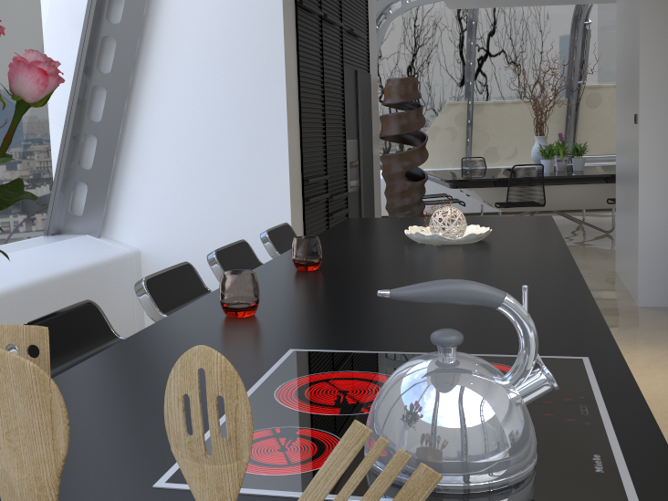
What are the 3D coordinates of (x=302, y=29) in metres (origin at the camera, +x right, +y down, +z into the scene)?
(-0.19, -1.35, 4.90)

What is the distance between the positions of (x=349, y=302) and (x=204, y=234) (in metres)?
2.92

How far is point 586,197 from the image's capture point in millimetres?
9452

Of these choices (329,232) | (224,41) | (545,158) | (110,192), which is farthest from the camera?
(545,158)

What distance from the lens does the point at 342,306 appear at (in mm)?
2007

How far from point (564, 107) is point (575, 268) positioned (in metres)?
10.6

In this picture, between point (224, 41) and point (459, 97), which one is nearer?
point (224, 41)

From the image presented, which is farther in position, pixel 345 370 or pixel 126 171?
pixel 126 171

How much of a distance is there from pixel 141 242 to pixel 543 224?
2512 millimetres

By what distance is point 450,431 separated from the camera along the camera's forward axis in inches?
37.9

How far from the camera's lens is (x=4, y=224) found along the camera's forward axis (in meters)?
4.45

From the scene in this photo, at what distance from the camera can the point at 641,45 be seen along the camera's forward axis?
5557mm

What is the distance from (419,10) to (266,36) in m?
7.61

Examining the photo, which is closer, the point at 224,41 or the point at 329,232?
the point at 329,232

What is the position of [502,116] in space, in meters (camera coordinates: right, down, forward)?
(2.58, -2.06, 12.44)

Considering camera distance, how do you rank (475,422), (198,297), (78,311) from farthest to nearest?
(198,297)
(78,311)
(475,422)

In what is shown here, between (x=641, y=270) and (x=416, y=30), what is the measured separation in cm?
707

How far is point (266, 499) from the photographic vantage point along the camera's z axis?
949 mm

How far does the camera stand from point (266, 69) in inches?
182

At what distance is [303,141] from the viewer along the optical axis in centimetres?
493

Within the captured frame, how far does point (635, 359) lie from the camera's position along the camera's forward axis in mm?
4513

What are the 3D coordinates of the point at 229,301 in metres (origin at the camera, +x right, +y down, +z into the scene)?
(-0.24, 0.12, 1.89)

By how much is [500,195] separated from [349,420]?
8428 millimetres
